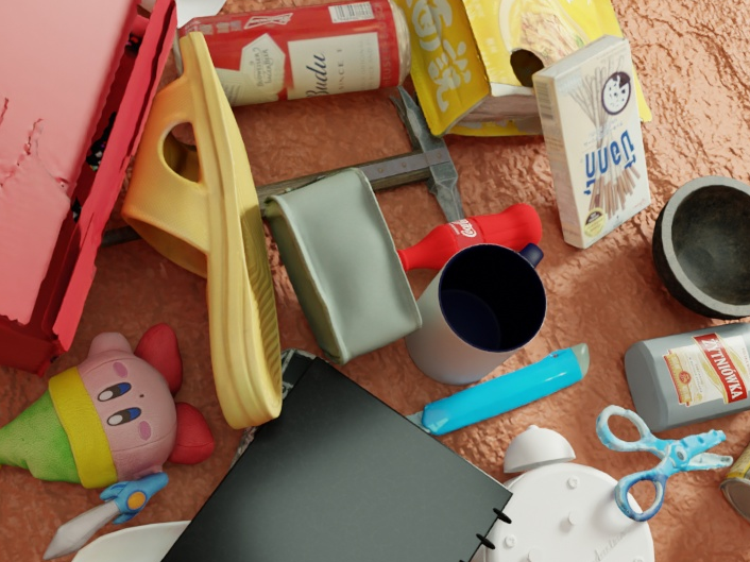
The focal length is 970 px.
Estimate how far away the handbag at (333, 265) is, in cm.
66.4
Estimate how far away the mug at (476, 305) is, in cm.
71.0
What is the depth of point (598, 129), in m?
0.757
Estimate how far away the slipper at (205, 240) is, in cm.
63.5
